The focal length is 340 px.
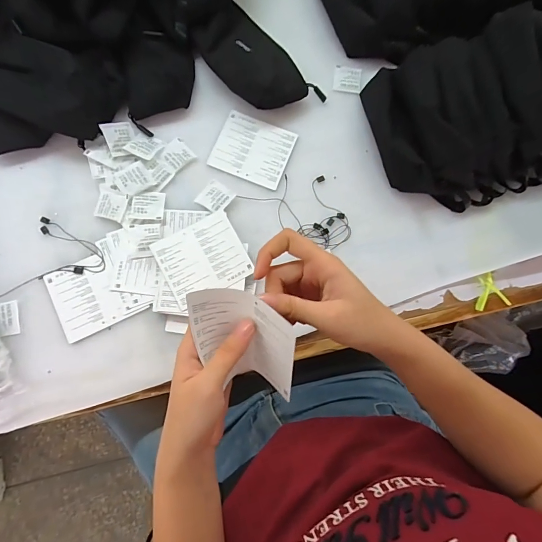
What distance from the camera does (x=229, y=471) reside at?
1.232 ft

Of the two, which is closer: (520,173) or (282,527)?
(282,527)

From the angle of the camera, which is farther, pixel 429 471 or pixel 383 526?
pixel 429 471

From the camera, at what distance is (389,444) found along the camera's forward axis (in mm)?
305

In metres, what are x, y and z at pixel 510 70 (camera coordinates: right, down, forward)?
(0.286, -0.240, 0.402)

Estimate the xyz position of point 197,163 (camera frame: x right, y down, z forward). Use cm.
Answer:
(-9.9, -14.4, 45.2)

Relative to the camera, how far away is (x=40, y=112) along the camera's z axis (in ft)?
1.410

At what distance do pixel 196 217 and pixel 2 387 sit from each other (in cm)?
29.1

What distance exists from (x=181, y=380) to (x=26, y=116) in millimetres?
411

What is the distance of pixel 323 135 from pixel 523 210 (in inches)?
11.32

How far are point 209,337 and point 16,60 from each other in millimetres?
436

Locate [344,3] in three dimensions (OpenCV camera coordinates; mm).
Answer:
(103, -374, 470)

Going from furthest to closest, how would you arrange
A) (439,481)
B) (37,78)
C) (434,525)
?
(37,78) > (439,481) > (434,525)

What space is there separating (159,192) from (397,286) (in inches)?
13.02

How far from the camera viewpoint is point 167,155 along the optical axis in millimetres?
449

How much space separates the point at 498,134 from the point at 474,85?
0.071m

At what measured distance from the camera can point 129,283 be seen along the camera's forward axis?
413mm

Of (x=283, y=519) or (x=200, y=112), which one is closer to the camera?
(x=283, y=519)

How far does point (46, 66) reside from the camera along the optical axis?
41.9 cm

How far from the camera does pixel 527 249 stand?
447 millimetres

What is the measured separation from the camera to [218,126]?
1.529ft

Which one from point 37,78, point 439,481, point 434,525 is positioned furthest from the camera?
point 37,78

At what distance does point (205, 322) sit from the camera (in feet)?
0.879
